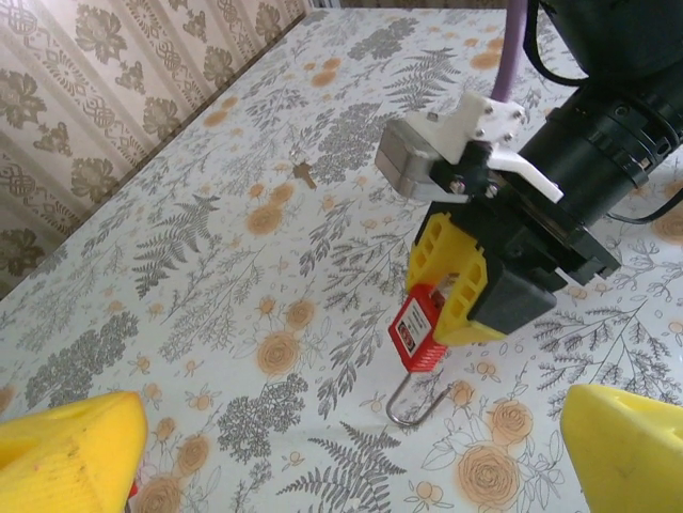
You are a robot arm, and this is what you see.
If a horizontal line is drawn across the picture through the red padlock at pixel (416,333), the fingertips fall below it.
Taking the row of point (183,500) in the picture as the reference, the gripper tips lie above it.
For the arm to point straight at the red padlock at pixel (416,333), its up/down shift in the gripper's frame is 0.089m down.
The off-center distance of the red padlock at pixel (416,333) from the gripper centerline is 0.043m right.
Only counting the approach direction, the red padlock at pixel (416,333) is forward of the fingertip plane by 0.149m.
